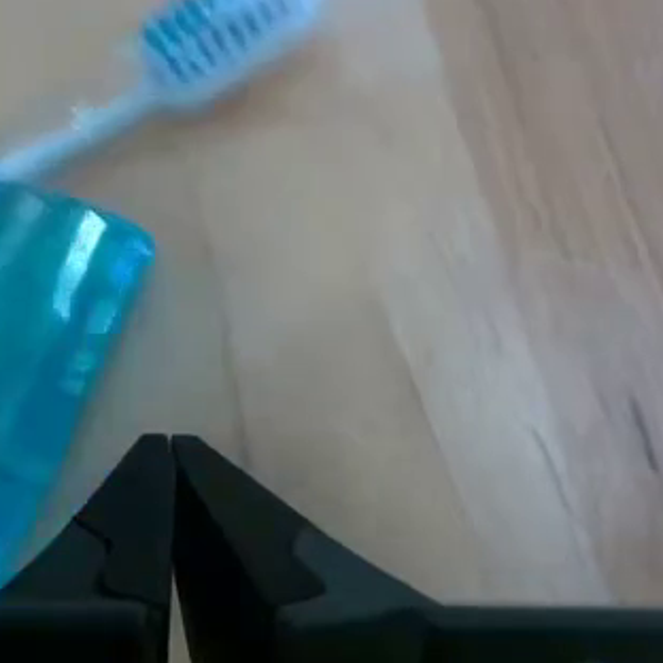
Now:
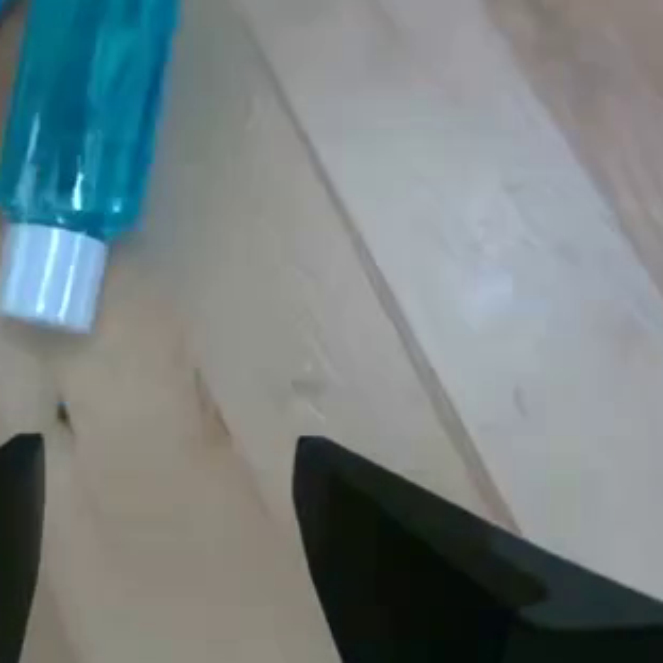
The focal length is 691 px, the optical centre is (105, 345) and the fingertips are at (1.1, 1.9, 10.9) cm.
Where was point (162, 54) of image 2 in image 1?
[104, 372]
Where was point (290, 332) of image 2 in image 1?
out of view
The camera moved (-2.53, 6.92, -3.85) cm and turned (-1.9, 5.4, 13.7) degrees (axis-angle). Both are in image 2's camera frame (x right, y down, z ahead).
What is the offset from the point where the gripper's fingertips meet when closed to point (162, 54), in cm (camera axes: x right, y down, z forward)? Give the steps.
In image 1: (104, 372)
Lens distortion: small
Without the rotation = (104, 372) rotated by (1.9, -5.4, -13.7) degrees = (43, 357)
Disparity in y = 357 - 54 = 303 px
Pixels from centre = 357 - 345 = 12 px
Depth = (focal length * move down - pixels from centre * move ahead) / disparity = (691 * 6.92 - 12 * (-3.85)) / 303 = (4781.72 - (-46.2)) / 303 = 4827.92 / 303 = 15.9 cm
Right of the camera = (x - centre x) * depth / focal length = (162 - 105) * 15.9 / 691 = 1.3 cm
Down from the camera = (y - centre y) * depth / focal length = (54 - 345) * 15.9 / 691 = -6.7 cm
From the fingertips = (right, down, depth) - fingertips = (1.3, -6.7, 15.9) - (1.1, 1.9, 10.9) = (0.2, -8.6, 5.0) cm
Between the fingers? no
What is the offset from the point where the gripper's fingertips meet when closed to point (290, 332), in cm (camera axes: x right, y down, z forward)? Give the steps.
In image 1: out of view, so can't triangulate
Estimated depth ≈ 15.0 cm
Right of the camera = (x - centre x) * depth / focal length = (290 - 105) * 15.0 / 691 = 4.0 cm
Down from the camera = (y - centre y) * depth / focal length = (332 - 345) * 15.0 / 691 = -0.3 cm
From the fingertips = (right, down, depth) - fingertips = (4.0, -0.3, 15.0) - (1.1, 1.9, 10.9) = (2.9, -2.2, 4.1) cm
Between the fingers? no
